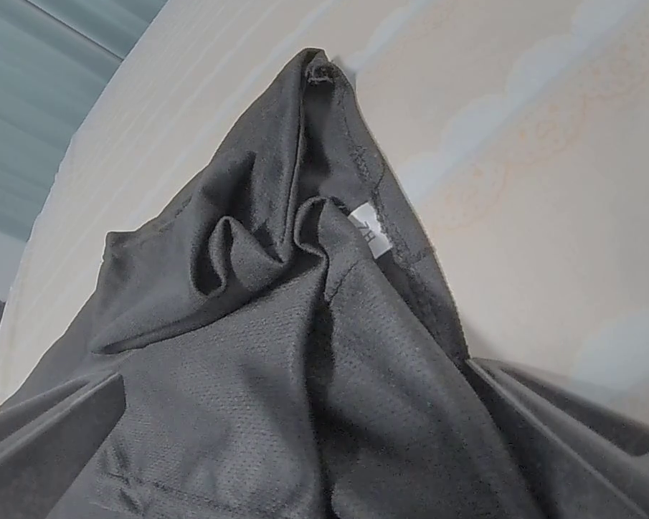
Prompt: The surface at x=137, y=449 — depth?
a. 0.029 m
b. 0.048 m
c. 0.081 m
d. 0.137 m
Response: d

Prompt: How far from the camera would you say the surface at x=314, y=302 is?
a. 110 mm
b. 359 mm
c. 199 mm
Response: a

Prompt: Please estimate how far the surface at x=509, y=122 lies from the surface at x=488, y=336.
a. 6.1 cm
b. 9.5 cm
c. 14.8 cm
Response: a

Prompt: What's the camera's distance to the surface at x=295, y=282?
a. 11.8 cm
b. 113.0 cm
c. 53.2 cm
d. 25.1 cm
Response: a

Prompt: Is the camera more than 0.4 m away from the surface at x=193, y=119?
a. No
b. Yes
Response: a

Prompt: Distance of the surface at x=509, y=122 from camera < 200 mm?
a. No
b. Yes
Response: b

